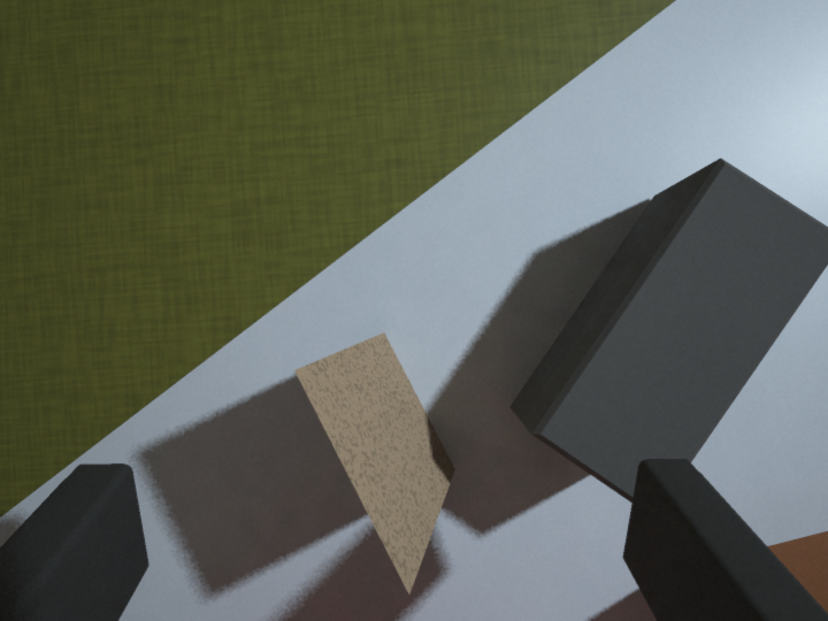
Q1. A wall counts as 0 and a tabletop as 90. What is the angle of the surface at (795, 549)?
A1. around 0 degrees

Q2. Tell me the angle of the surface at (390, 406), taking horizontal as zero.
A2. around 80 degrees

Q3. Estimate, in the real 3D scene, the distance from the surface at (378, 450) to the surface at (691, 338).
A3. around 6.6 centimetres

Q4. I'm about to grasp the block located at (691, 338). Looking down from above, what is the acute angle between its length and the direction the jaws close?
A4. around 56 degrees

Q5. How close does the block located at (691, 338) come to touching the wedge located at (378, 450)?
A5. around 2.1 centimetres

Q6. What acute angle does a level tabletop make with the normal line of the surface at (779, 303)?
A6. around 90 degrees

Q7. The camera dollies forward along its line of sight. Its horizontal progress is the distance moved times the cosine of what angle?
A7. around 87 degrees

